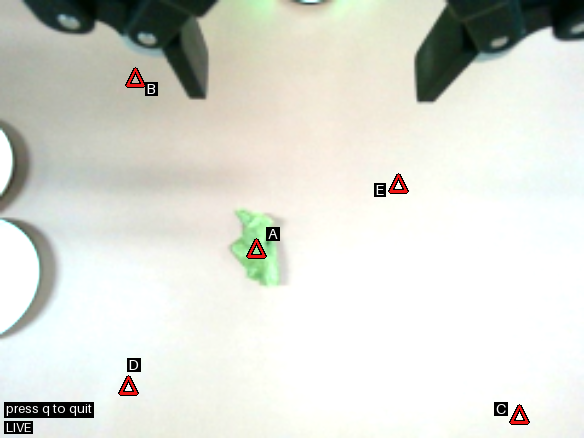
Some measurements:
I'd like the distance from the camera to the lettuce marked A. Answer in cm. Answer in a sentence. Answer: The camera is 59.1 cm from the lettuce marked A.
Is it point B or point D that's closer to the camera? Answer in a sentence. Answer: It's point D.
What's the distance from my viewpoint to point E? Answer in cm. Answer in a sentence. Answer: It's 64.4 cm away.
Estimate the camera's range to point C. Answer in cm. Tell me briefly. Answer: 58.0 cm from the camera.
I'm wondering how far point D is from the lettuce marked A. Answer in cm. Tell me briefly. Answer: Looks like 29.8 cm.
